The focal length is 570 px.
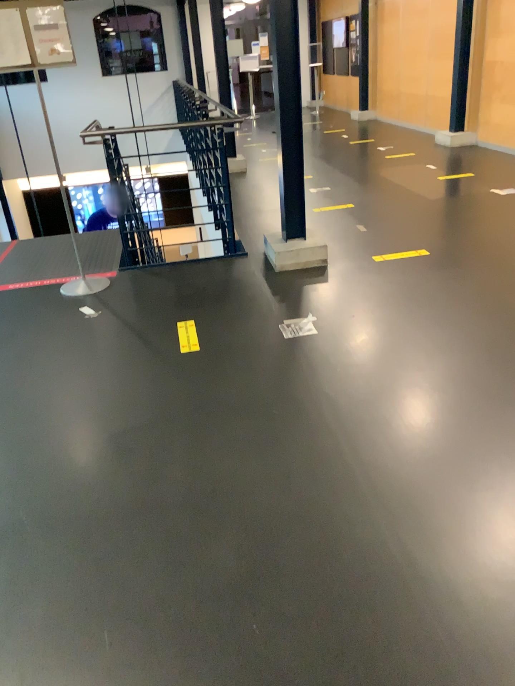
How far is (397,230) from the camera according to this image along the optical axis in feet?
15.3

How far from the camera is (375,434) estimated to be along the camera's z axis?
2244 mm

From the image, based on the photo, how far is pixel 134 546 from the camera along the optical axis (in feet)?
5.96

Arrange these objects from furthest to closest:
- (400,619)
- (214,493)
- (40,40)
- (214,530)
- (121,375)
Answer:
(40,40) → (121,375) → (214,493) → (214,530) → (400,619)

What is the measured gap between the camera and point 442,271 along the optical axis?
149 inches

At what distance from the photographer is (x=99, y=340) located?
10.5 ft

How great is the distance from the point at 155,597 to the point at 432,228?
3808 millimetres

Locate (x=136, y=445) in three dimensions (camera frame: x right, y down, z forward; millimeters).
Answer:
(-485, 444, 2307)

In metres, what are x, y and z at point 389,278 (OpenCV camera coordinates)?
(0.87, -0.37, 3.73)

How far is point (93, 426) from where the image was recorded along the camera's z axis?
8.05 ft

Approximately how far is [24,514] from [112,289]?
2191 millimetres

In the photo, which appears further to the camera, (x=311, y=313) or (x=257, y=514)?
(x=311, y=313)

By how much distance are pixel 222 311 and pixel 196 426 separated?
1.18 meters

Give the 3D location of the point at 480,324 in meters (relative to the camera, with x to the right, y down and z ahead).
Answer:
(1.19, -0.06, 3.02)

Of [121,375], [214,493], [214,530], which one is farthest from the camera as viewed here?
[121,375]

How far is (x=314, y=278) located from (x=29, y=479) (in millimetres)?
2288

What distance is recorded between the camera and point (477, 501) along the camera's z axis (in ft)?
6.18

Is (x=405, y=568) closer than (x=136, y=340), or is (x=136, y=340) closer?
(x=405, y=568)

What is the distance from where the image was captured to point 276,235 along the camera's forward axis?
4.60 meters

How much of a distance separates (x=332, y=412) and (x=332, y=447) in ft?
0.77

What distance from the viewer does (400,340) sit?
293cm

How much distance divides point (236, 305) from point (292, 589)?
6.92 ft

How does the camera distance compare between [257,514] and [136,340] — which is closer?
[257,514]
